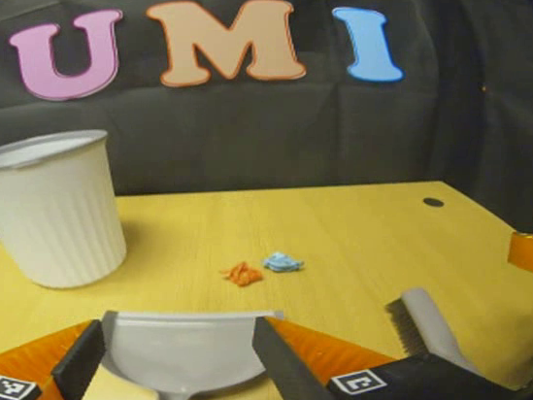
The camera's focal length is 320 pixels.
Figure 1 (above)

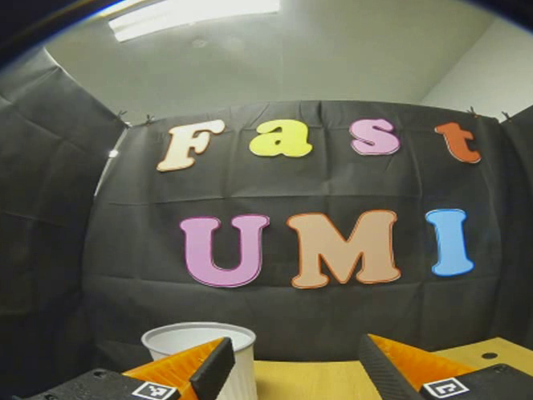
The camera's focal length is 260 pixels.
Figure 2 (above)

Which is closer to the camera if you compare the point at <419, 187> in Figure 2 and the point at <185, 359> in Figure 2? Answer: the point at <185, 359> in Figure 2
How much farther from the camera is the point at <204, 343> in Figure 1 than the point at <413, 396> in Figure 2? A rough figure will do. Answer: 24 cm
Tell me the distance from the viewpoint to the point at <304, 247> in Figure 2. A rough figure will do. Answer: 59 cm
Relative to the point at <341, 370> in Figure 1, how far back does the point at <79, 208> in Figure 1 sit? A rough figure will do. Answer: 23 cm
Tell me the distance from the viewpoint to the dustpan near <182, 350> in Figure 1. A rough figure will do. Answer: 27 cm
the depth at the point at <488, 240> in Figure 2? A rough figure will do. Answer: 51 cm
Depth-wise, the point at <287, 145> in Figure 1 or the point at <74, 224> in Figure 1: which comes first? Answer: the point at <74, 224> in Figure 1
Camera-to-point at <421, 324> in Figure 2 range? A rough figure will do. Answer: 48 cm
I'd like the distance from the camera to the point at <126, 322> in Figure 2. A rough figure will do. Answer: 60 cm
